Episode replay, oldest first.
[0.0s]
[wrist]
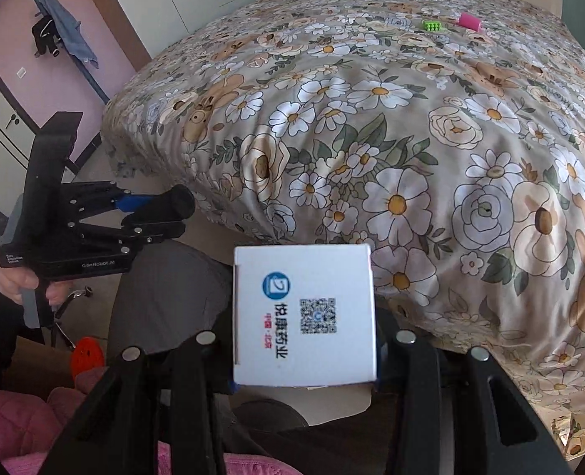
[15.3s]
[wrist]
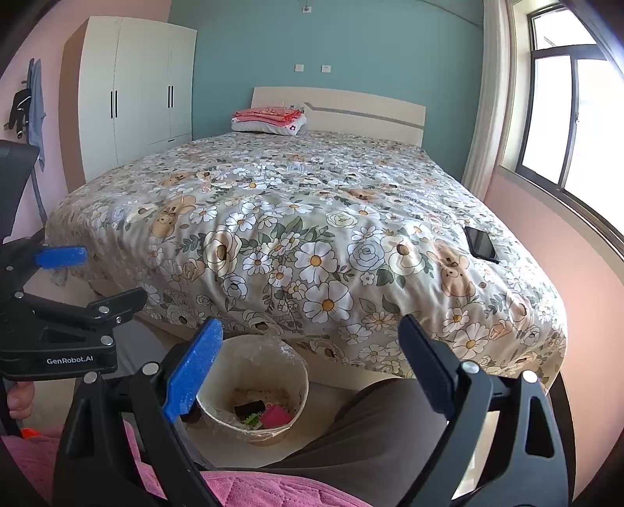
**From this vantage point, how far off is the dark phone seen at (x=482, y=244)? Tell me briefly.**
Somewhere near 49.7cm.

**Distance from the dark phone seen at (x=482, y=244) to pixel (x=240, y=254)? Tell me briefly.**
57.1cm

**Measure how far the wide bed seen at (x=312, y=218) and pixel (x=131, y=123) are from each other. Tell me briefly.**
Best guess: 237.2cm.

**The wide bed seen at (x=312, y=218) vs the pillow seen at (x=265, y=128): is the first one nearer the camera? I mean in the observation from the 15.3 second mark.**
Yes.

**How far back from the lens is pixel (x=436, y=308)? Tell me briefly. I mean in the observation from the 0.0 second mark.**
About 23.1cm from the camera.

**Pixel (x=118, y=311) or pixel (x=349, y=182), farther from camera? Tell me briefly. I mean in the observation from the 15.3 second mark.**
pixel (x=349, y=182)

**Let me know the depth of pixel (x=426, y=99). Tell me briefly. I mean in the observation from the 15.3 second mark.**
176.9cm, roughly.

